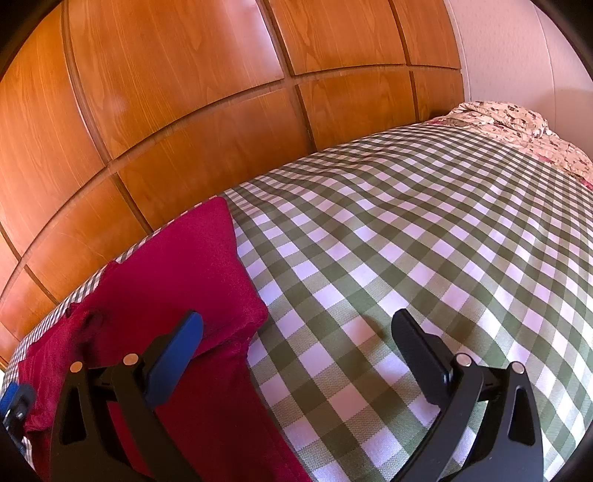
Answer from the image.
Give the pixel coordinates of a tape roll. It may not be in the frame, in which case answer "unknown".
unknown
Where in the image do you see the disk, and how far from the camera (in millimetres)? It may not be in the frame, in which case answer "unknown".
unknown
Do you have the green-checked bedcover in sight? (yes/no)
Yes
